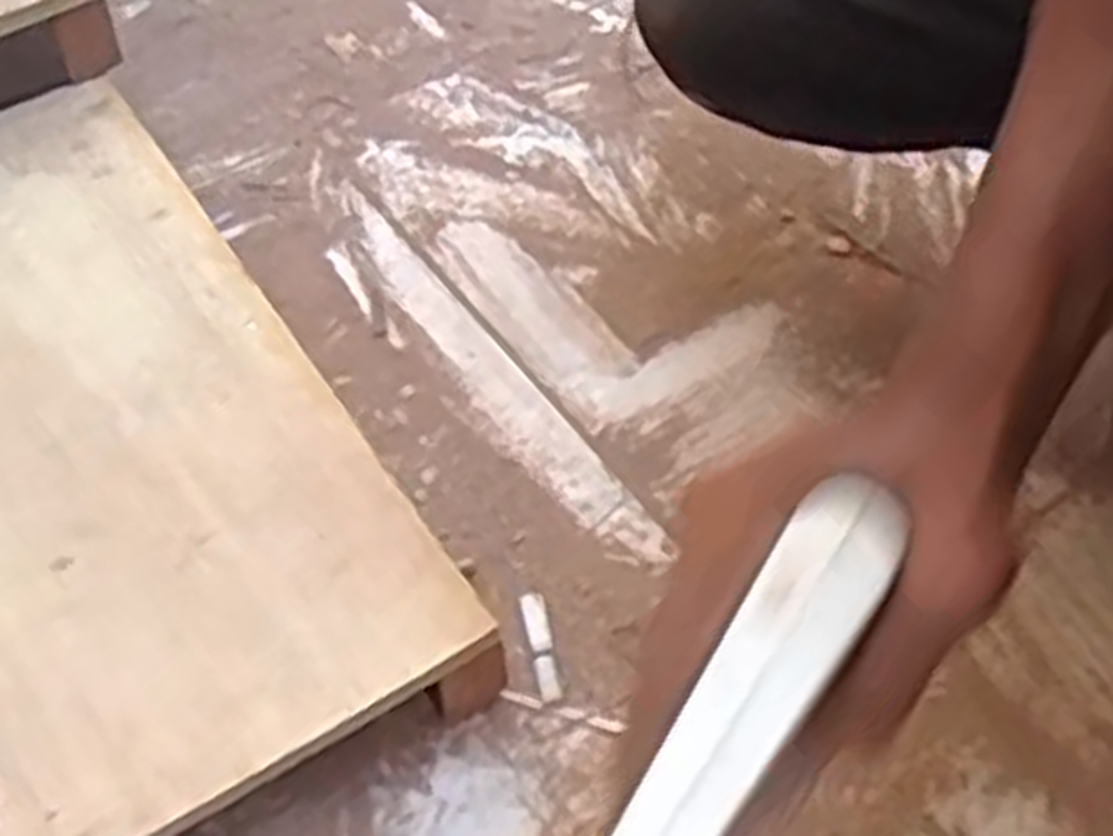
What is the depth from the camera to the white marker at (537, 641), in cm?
54.1
